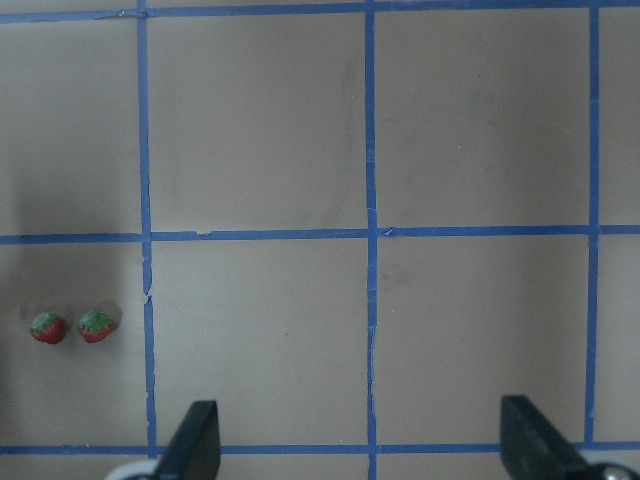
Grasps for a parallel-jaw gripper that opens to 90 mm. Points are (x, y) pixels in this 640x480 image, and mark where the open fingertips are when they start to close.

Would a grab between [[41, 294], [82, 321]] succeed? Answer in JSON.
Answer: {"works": false, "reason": "slips"}

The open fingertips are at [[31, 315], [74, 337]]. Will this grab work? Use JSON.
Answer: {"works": true}

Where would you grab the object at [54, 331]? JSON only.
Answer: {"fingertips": [[30, 318], [75, 333]]}

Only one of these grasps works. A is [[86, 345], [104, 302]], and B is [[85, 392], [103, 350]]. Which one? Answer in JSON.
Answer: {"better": "A", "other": "misses"}

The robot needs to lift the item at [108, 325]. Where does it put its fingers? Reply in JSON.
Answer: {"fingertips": [[90, 301], [111, 345]]}

